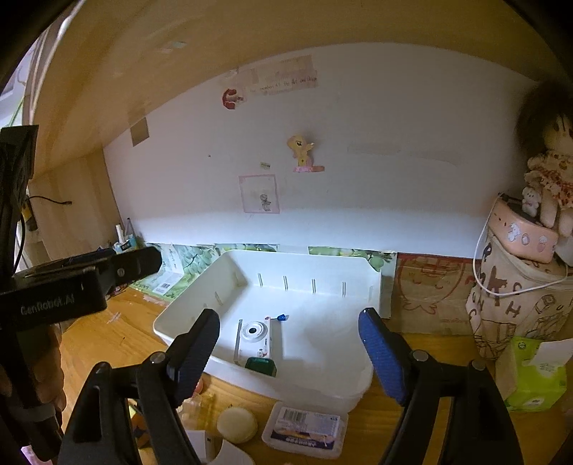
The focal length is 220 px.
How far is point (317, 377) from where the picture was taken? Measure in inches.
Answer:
10.8 inches
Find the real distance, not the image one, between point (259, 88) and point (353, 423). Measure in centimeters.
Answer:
49.4 centimeters
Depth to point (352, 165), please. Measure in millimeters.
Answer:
301 millimeters
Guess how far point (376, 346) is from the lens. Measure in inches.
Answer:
3.4 inches
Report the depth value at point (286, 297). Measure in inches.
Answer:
17.1 inches
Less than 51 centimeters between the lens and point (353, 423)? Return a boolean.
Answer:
true
